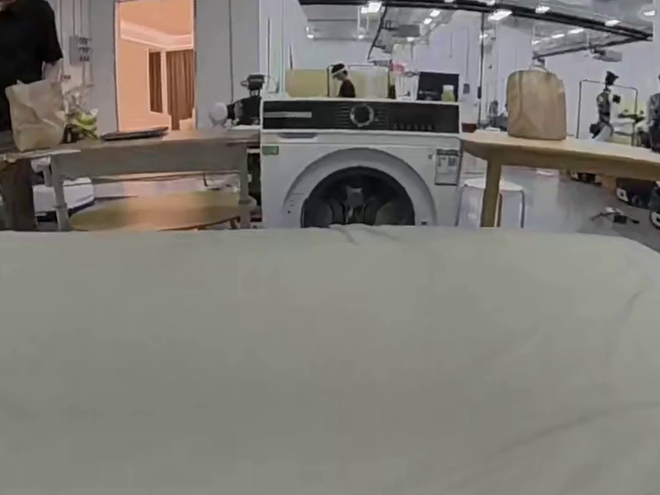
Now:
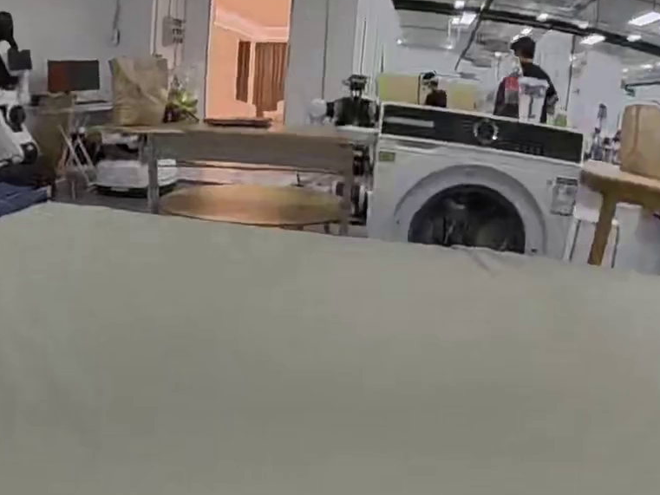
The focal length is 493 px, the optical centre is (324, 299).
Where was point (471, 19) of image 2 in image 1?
[378, 7]
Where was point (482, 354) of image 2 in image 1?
[326, 317]
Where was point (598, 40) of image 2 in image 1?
[506, 15]
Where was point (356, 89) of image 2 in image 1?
[255, 89]
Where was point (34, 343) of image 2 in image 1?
out of view
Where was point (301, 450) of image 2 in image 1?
[138, 411]
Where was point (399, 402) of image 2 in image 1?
[233, 365]
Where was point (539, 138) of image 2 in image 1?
[417, 114]
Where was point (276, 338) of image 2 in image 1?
[137, 325]
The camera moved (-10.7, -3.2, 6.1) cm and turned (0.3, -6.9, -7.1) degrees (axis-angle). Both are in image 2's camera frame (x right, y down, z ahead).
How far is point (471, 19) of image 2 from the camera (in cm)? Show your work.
Match in image 1: (378, 7)
Lens distortion: too large to triangulate
Estimated depth: about 679.0 cm
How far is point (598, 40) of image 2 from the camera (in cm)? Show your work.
Match in image 1: (506, 15)
Lens distortion: too large to triangulate
Estimated depth: about 629.7 cm
